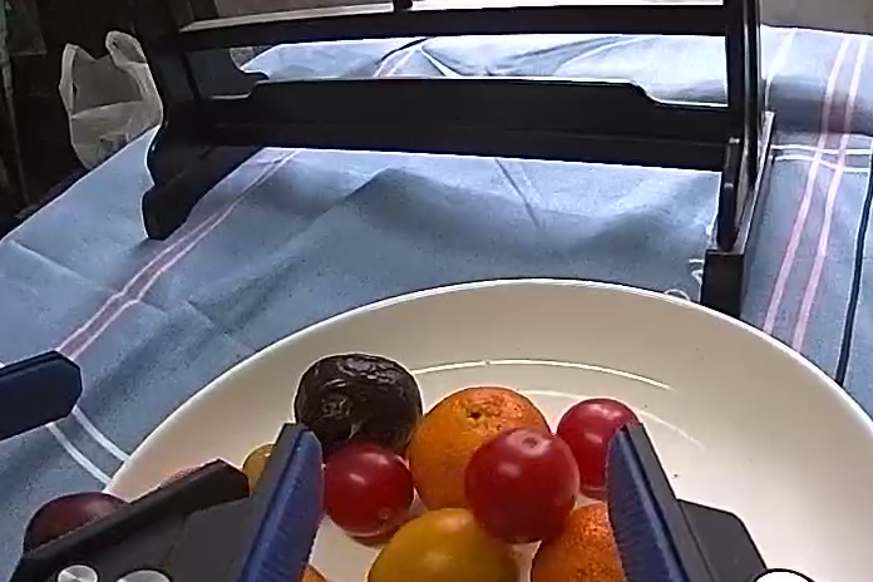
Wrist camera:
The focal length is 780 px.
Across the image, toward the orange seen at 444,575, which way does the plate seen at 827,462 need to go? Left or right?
Left

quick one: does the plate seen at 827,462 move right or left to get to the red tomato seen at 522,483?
Left

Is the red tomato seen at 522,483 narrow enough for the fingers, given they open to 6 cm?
Yes

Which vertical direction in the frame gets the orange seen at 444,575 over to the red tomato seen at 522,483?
Up

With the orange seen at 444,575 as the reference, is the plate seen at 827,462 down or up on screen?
Up

